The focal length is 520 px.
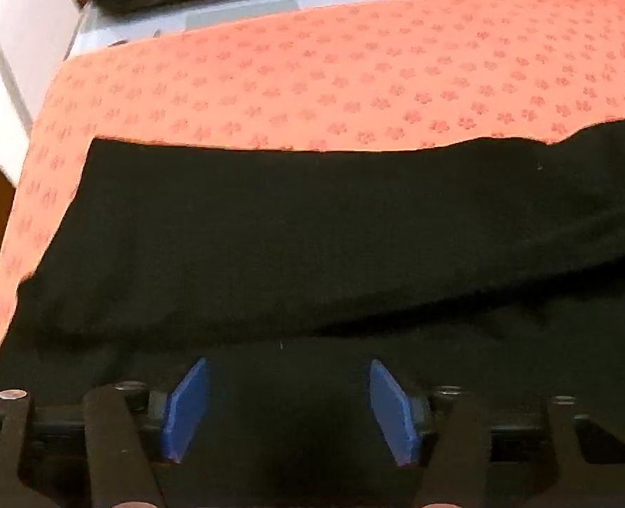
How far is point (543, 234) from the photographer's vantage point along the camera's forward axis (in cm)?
22.9

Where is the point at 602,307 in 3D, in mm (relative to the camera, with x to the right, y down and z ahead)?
(128, 24, 206)

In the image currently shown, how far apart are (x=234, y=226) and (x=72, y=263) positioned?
7.9 centimetres

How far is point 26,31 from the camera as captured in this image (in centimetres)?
98.5

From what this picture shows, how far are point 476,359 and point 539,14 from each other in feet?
1.111

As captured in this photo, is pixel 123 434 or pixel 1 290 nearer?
pixel 123 434

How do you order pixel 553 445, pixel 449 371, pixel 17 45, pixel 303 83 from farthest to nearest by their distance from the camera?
pixel 17 45 > pixel 303 83 > pixel 449 371 > pixel 553 445

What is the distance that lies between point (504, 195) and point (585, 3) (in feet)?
1.021

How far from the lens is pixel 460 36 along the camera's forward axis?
0.360 meters

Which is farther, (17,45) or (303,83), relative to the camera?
(17,45)

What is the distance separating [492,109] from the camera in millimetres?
303

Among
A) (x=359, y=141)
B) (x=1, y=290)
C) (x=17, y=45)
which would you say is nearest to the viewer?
(x=1, y=290)

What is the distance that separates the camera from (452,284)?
21.3 cm

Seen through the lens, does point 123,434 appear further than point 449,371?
No

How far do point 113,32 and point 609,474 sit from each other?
452mm

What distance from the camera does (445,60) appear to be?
1.107 ft

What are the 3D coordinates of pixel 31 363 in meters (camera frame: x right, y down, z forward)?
(-0.118, 0.047, 0.196)

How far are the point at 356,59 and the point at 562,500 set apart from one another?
0.325m

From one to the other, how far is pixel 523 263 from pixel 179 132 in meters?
0.204

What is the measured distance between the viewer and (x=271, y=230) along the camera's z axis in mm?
236

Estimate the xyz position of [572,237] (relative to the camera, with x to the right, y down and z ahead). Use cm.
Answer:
(12.2, -0.7, 22.4)

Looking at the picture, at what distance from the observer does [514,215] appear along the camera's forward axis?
23.8 centimetres

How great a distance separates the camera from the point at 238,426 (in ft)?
0.585
